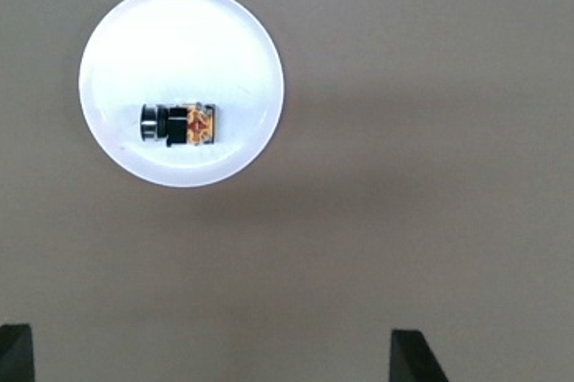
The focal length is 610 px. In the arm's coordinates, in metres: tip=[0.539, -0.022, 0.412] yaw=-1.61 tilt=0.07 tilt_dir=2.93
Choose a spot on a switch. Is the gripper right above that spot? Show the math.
Switch: at (178, 124)
Going straight down, the gripper lands at: (246, 107)
Gap right in the picture ≈ -0.060 m
Gap up in the picture ≈ -0.011 m
Picture right, in the arm's axes = (cos(yaw), sin(yaw)) = (cos(-1.61), sin(-1.61)) = (-0.039, -0.999)
Picture up, in the arm's axes = (-sin(yaw), cos(yaw)) = (0.999, -0.039)
Move = gap right * picture right + gap up * picture up = -0.060 * (-0.039, -0.999) + (-0.011) * (0.999, -0.039) = (-0.009, 0.060) m
Goal = tip + move = (0.539, -0.022) + (-0.009, 0.060) = (0.530, 0.038) m
Distance to move = sqrt((-0.009)^2 + 0.060^2) = 0.061 m
Lined up (within 0.02 m)? 0.061 >= 0.02, so no
